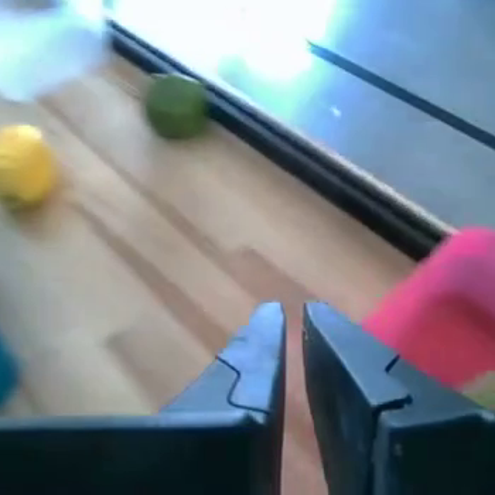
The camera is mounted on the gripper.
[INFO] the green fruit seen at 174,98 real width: 5 centimetres
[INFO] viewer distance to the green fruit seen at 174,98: 36 centimetres
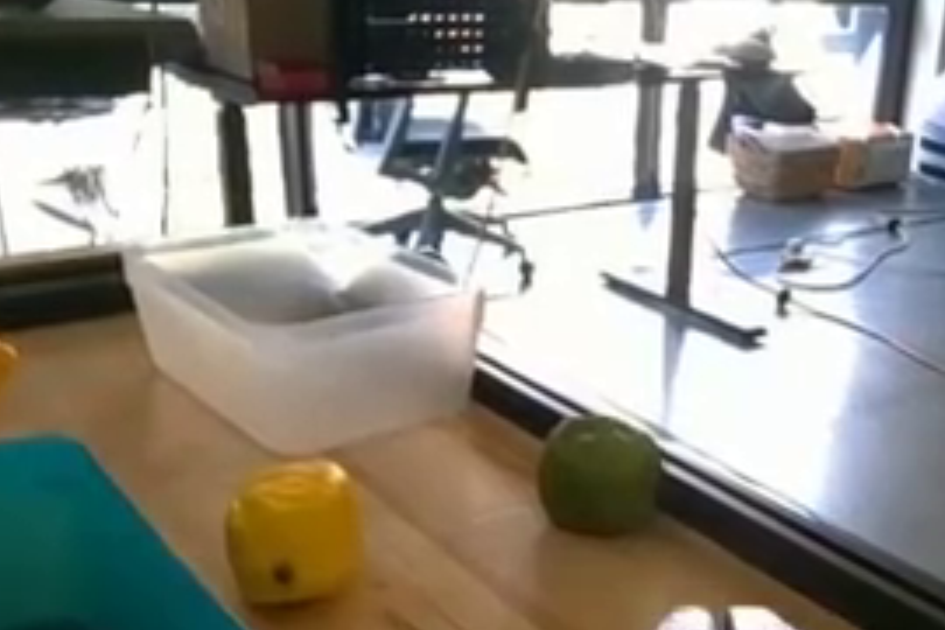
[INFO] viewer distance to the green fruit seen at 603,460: 46 centimetres
